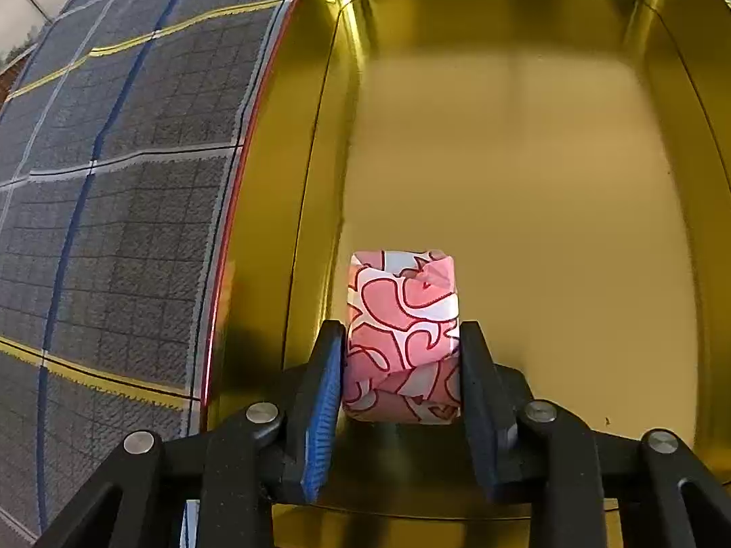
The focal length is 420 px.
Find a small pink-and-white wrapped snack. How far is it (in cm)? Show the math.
Position in the image: (402, 336)
Edge pixels: (401, 422), (403, 251)
Span in pixels = √((403 − 401)² + (422 − 251)²) = 171 px
Physical span ≈ 4.7 cm
Distance = focal length × physical span ÷ span in pixels = 420 × 4.7 ÷ 171 = 11.5 cm
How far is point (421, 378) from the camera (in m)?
0.102
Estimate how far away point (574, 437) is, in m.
0.068
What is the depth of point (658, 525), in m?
0.045
